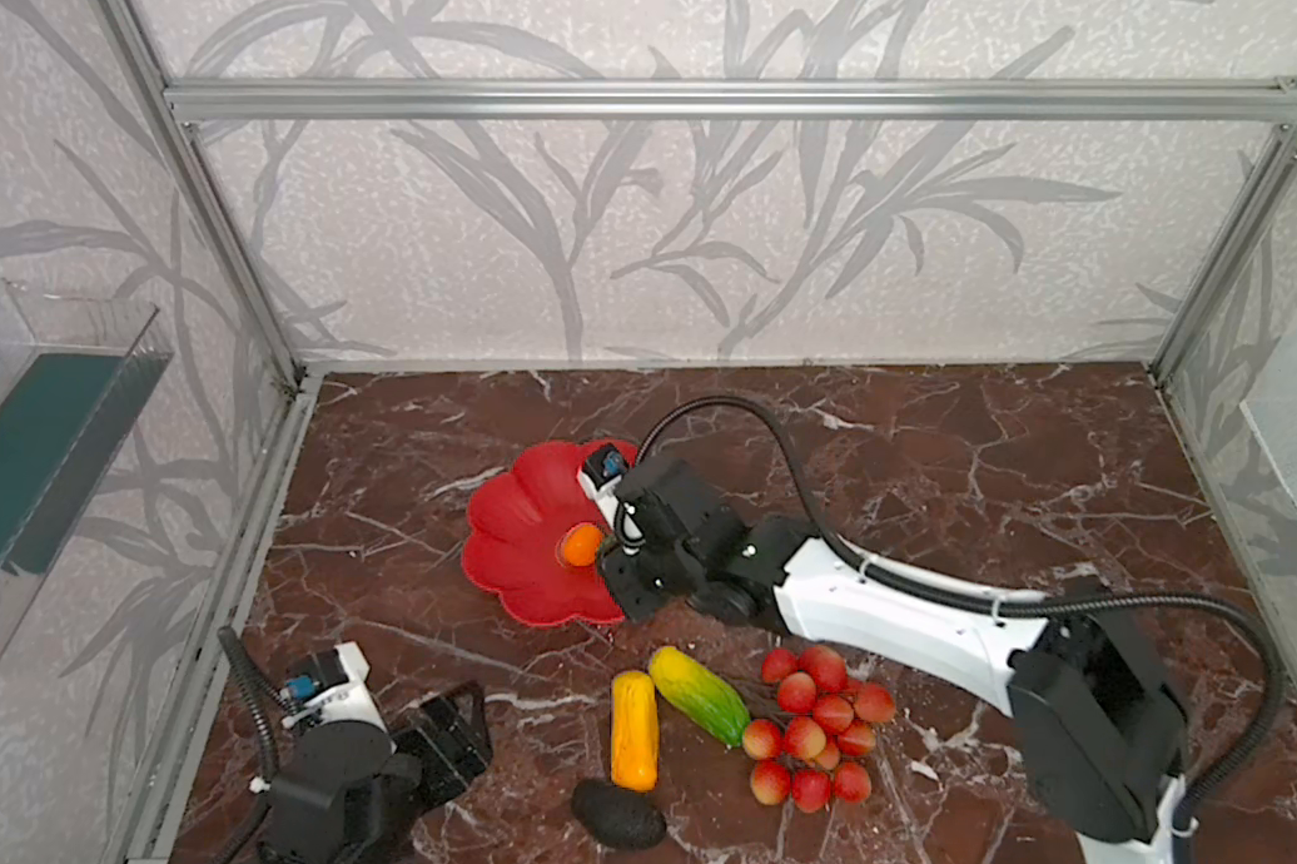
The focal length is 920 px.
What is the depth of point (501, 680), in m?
0.957
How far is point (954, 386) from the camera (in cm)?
122.8
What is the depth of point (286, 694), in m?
0.641
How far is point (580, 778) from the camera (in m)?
0.889
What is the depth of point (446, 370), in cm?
125.0
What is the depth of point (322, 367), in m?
1.265
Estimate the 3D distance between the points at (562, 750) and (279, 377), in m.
0.673
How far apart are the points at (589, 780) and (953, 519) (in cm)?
51.4
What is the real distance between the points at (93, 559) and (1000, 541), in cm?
95.3
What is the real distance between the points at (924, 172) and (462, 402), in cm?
64.0
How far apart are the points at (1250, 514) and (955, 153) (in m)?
0.568
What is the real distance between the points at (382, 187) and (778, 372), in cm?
54.1
